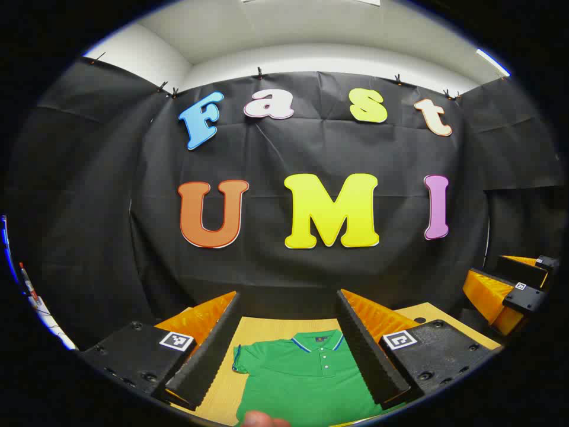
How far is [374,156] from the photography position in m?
0.631

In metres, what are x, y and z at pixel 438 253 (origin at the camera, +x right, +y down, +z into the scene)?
(0.615, 0.179, 0.560)

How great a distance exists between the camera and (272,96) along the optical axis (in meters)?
0.704

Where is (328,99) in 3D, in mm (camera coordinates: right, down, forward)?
(182, -564, 668)

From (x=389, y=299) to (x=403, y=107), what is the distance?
0.988 metres

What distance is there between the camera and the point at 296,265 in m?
0.600

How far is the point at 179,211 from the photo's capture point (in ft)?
2.234

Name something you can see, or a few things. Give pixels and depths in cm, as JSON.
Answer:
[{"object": "wooden table", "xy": [264, 329], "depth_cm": 53.2}]

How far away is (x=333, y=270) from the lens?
0.589m

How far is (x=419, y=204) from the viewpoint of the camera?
0.585 meters

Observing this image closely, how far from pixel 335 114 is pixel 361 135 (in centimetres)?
14.6

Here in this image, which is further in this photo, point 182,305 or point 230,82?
point 230,82

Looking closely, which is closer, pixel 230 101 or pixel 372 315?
pixel 372 315

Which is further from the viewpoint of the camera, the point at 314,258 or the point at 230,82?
the point at 230,82

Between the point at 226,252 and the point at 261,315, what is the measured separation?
11.79 inches

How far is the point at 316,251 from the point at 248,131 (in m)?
0.582

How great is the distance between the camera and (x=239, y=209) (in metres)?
0.657

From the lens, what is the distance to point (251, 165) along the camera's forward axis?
67.8 centimetres
